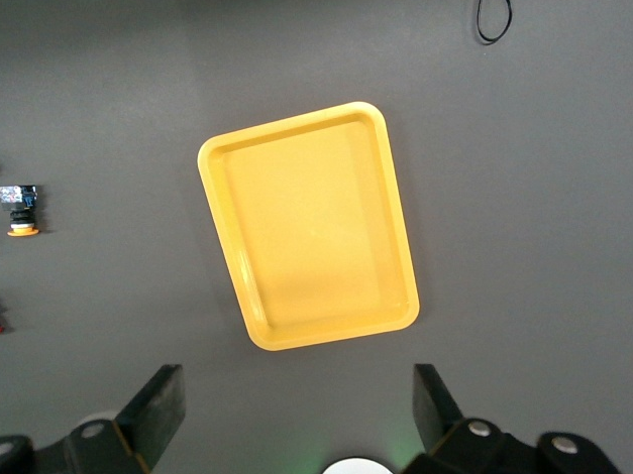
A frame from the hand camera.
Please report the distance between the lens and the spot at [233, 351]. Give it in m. Maybe 0.650 meters.
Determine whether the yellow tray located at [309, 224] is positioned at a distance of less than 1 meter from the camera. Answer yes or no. Yes.
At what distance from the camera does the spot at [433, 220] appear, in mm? Its depth is about 568 millimeters.
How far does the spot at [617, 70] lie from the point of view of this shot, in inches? Around 19.7 inches.
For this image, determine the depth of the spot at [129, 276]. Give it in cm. 63.5 centimeters or so.
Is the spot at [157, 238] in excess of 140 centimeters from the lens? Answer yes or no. No.
